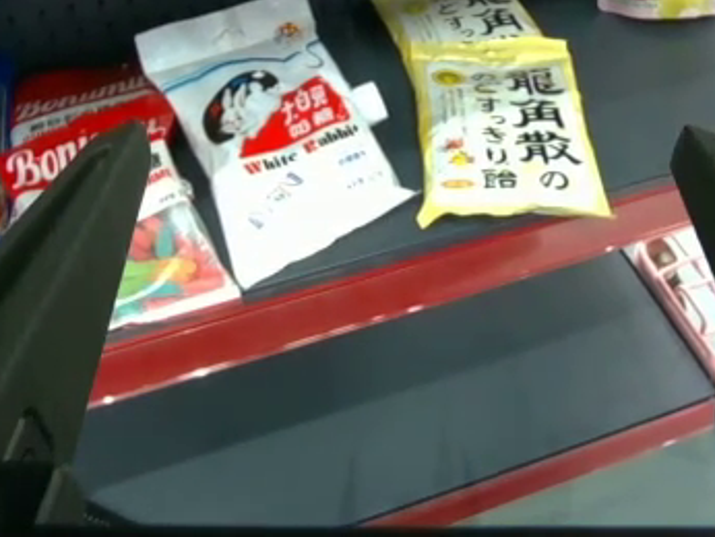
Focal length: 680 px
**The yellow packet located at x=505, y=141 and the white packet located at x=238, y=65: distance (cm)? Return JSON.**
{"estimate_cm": 21.1}

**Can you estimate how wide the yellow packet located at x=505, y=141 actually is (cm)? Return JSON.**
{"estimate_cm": 12.3}

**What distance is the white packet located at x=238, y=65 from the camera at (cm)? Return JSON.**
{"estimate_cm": 51.8}

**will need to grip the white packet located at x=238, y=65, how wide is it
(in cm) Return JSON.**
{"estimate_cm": 12.3}

